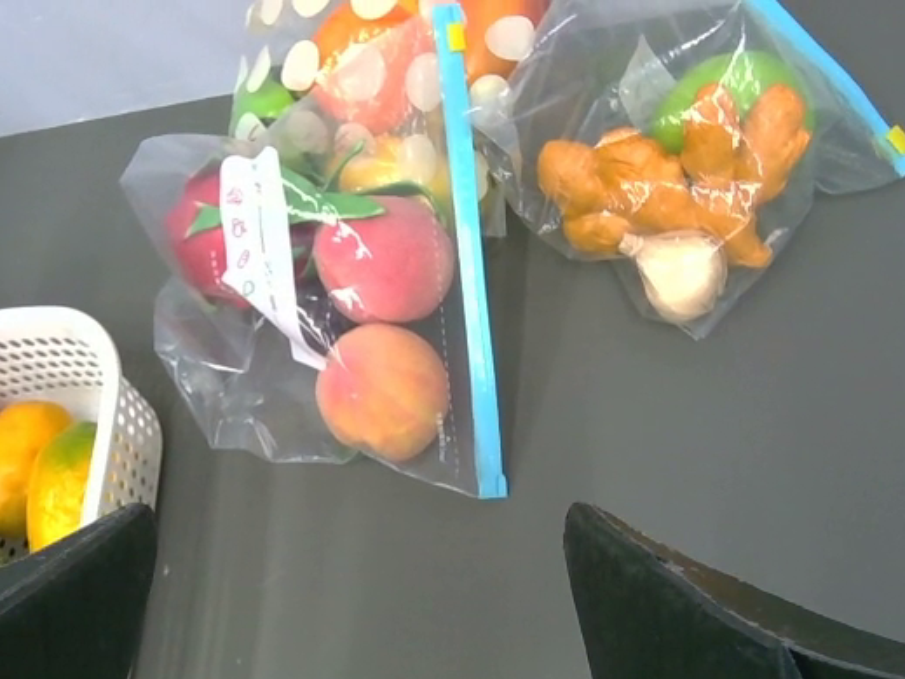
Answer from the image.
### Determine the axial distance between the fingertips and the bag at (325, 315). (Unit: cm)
19.3 centimeters

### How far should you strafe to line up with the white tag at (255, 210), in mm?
58 millimeters to the left

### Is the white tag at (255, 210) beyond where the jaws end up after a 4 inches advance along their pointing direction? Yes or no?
yes

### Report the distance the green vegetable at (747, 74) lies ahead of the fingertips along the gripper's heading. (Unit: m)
0.253 meters

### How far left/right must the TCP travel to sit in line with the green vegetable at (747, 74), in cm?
18.1 centimeters to the right

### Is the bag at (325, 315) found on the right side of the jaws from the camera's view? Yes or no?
no

